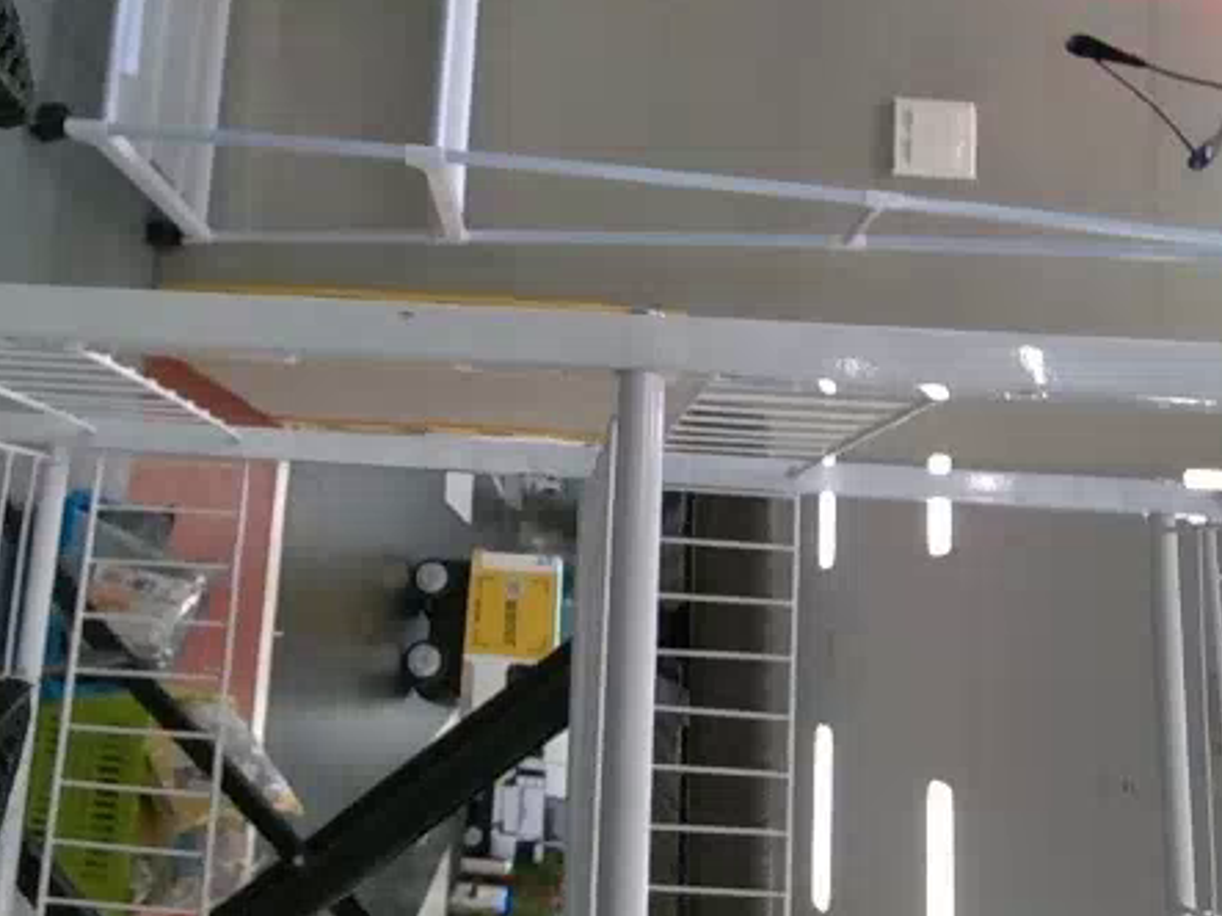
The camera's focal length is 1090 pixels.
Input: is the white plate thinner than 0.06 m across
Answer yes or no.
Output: No
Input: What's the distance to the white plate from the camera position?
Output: About 1.59 m
